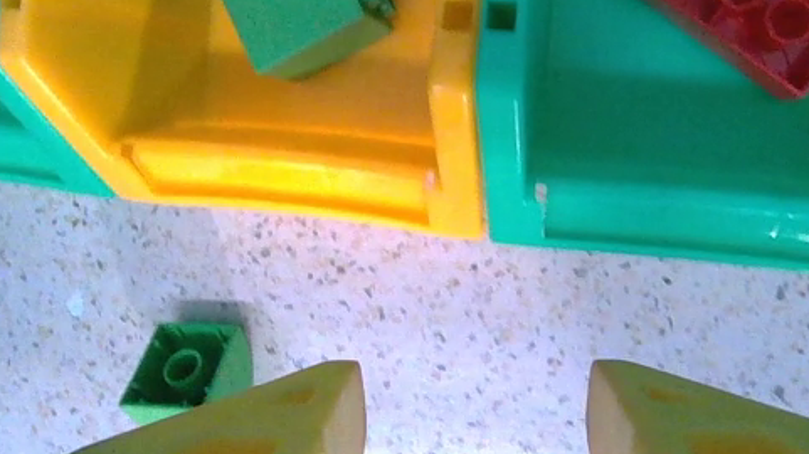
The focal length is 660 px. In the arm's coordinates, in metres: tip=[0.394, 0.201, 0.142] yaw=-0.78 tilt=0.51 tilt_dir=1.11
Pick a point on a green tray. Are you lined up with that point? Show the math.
Green tray: pixel (665, 185)
Spot straight below the gripper: (540, 262)
Error right in the picture: about 0.035 m
Error up in the picture: about 0.027 m
Picture right, in the arm's axes = (cos(yaw), sin(yaw)) = (cos(-0.78), sin(-0.78)) = (0.711, -0.703)
Picture up, in the arm's axes = (-sin(yaw), cos(yaw)) = (0.703, 0.711)
Move = error right * picture right + error up * picture up = 0.035 * (0.711, -0.703) + 0.027 * (0.703, 0.711) = (0.044, -0.005) m
Target = tip + move = (0.394, 0.201) + (0.044, -0.005) = (0.438, 0.196) m
Distance to move = sqrt(0.044^2 + (-0.005)^2) = 0.044 m
Lined up (within 0.02 m)? 0.044 >= 0.02, so no
